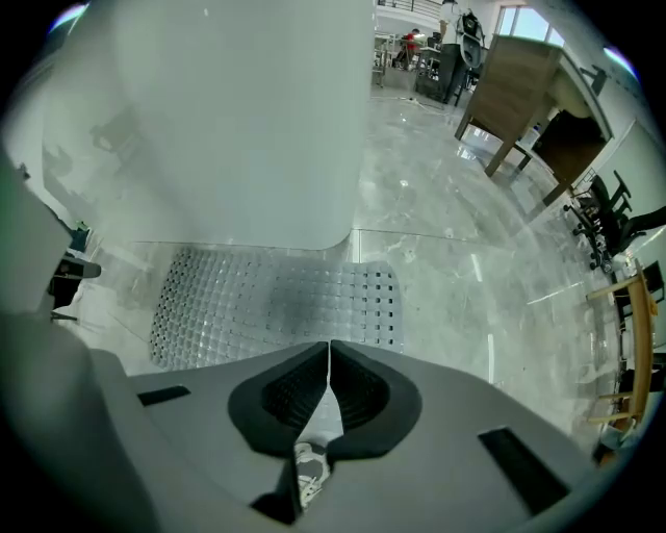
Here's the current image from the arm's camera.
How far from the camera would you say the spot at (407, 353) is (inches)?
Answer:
10.9 in
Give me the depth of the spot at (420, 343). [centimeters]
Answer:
28.5 cm
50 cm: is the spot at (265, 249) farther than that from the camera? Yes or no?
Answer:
No
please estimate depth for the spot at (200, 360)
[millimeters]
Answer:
265 mm
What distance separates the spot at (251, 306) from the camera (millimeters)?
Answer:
321 mm
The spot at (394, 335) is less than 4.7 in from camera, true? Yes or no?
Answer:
No
